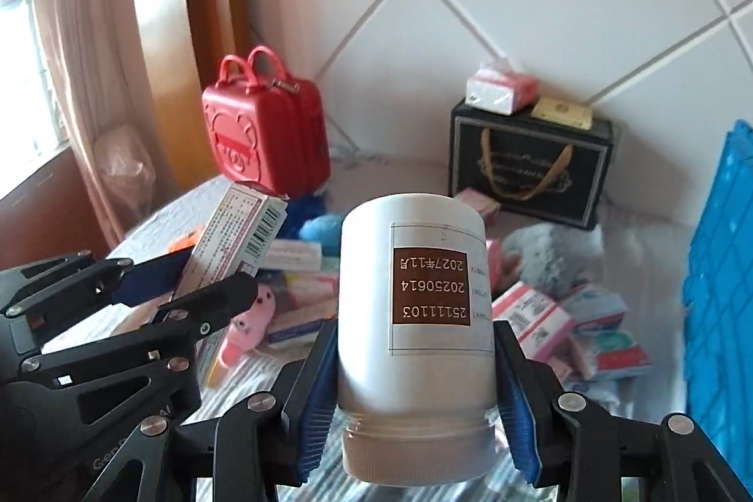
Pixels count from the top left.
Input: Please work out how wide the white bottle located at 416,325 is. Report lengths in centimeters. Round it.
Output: 4cm
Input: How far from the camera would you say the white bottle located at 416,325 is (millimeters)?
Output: 88mm
